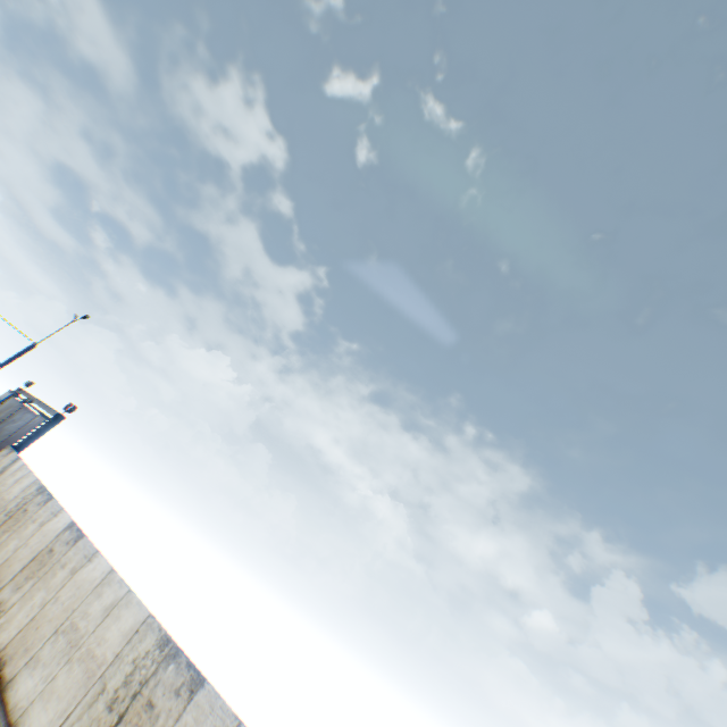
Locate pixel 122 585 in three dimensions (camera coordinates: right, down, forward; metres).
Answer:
(-6.37, 5.86, 9.59)

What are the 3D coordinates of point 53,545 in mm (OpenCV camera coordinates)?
(-10013, 5897, 11758)

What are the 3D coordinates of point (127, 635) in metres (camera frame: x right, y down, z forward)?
(-5.47, 6.31, 8.44)

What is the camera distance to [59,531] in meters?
12.2

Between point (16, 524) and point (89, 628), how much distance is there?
24.8 ft

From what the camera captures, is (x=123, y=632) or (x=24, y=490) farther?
(x=24, y=490)

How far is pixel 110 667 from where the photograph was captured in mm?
8000

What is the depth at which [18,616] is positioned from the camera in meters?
10.0

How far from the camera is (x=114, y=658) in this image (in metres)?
8.13

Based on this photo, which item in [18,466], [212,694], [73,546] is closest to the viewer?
[212,694]

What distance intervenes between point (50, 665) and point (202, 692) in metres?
4.64

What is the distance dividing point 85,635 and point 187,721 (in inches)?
162

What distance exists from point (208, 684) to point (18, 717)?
477 centimetres

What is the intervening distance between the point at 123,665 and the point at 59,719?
54.4 inches

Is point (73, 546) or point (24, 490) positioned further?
point (24, 490)

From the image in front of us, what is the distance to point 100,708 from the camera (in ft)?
24.3

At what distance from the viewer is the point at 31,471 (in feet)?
52.6

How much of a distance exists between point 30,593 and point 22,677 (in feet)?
8.65

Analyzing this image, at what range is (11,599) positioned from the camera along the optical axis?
10.6 m

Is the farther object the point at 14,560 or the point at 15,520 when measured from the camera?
the point at 15,520

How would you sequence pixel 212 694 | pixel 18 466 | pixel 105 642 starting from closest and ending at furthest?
pixel 212 694, pixel 105 642, pixel 18 466

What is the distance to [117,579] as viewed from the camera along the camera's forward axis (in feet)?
32.1

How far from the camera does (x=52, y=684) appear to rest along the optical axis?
8.18 m
